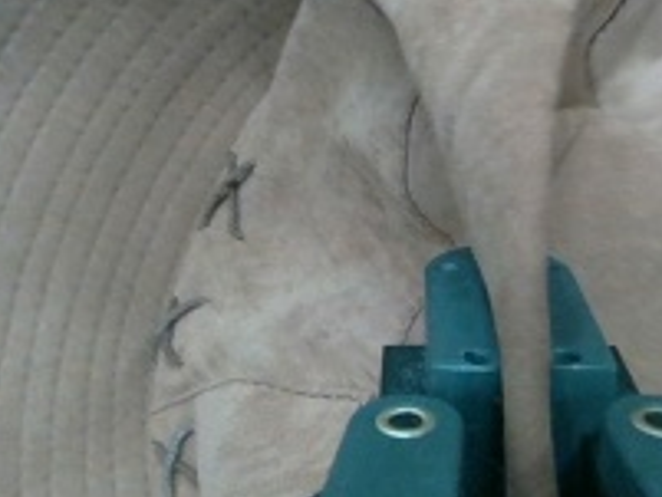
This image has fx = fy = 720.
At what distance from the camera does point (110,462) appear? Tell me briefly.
About 198 millimetres from the camera.
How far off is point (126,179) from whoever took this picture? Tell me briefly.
Close to 206 millimetres.
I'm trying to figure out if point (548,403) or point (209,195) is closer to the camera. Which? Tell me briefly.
point (548,403)
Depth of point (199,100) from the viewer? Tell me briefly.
Somewhere near 211 millimetres.
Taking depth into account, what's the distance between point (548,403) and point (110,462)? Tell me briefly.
151 millimetres or so.
